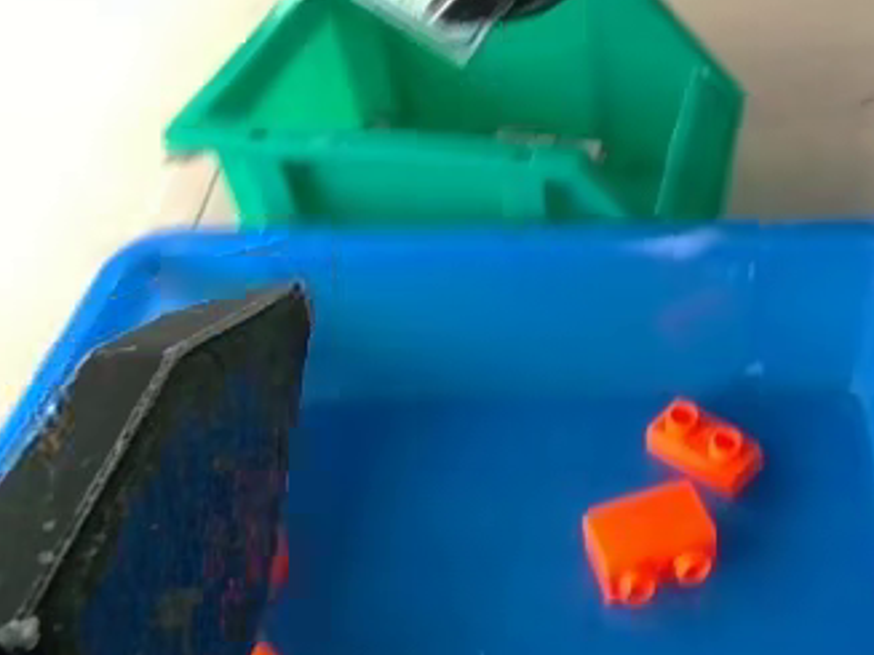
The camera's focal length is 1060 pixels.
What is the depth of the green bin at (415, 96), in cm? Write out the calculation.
Physical size ≈ 18.9 cm
Edge pixels: (193, 100), (738, 92)
Apparent size = √((738 − 193)² + (100 − 92)²) = 545 px
Depth = focal length × physical size / apparent size = 1060 × 18.9 / 545 = 36.8 cm
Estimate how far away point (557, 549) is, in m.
0.278
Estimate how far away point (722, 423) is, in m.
0.303
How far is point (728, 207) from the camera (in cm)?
39.4
